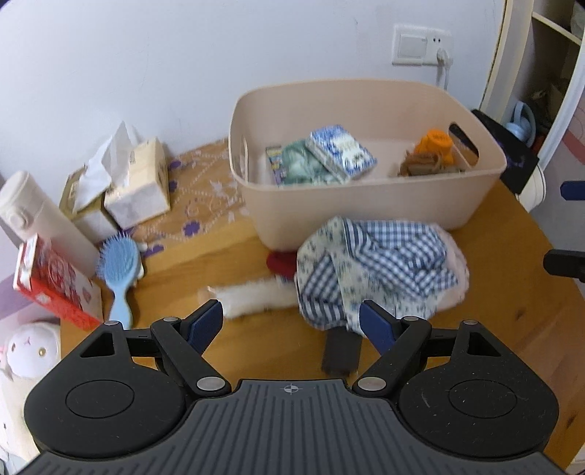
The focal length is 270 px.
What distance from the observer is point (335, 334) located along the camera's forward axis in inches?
8.49

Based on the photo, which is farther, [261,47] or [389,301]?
[261,47]

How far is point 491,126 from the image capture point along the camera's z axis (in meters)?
0.551

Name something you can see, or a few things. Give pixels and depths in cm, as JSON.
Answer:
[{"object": "beige plastic tub", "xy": [366, 205], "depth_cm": 21.3}]

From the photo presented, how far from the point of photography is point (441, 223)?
0.852ft

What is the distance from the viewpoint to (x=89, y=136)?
303 millimetres

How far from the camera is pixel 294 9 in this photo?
278 millimetres

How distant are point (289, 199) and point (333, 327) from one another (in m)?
0.109

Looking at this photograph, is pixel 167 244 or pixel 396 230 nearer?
pixel 396 230

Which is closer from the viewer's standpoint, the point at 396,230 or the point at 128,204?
the point at 396,230

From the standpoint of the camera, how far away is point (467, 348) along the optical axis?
0.230 feet

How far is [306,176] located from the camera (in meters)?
0.242

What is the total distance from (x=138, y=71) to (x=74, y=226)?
226mm

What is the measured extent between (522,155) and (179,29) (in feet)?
2.476

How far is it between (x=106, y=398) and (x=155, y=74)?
0.398 meters

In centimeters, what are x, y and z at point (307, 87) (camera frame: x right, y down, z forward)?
(0.9, -19.5, 30.3)

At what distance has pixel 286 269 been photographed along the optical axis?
26.6 cm

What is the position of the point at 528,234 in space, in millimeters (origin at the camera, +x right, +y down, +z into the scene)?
(334, -14, 298)
